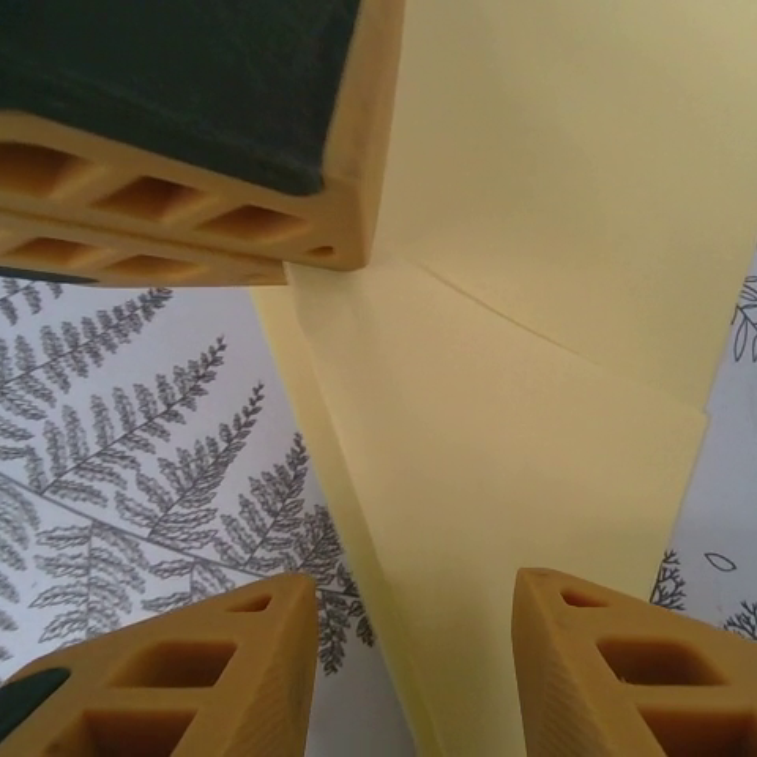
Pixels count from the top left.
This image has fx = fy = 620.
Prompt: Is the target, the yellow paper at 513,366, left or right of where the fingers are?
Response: From what I can see, right.

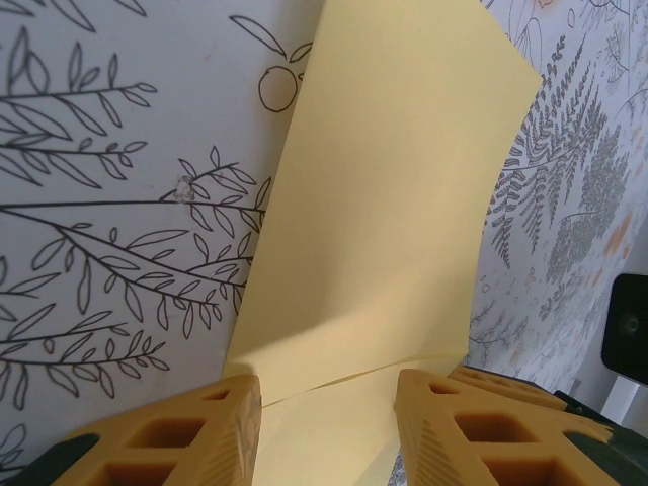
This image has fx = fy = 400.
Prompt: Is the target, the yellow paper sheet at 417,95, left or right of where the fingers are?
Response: From what I can see, right.

